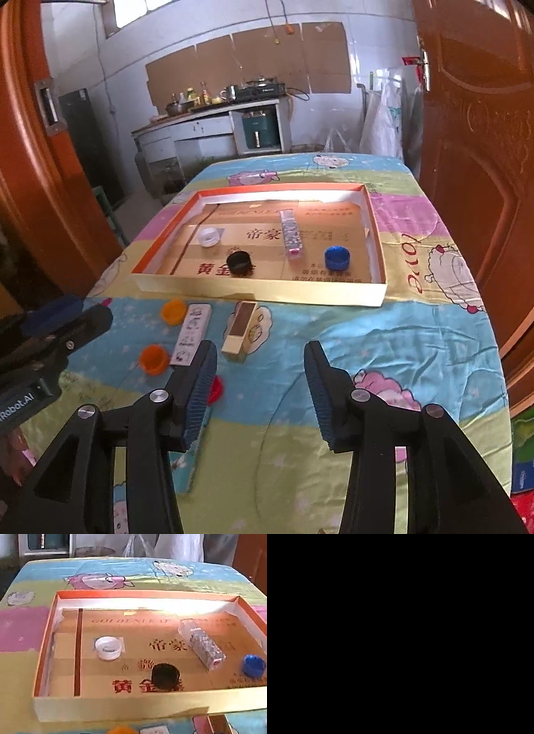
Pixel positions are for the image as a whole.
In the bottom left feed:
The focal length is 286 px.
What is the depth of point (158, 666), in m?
0.312
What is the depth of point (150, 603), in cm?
43.7
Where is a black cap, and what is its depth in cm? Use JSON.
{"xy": [165, 675], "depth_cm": 30.4}
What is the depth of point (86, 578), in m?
0.542
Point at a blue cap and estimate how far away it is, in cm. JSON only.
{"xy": [253, 665], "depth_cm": 34.2}
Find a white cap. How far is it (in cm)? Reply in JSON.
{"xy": [108, 648], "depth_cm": 32.4}
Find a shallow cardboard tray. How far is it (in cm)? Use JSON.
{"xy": [170, 706], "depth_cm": 26.3}
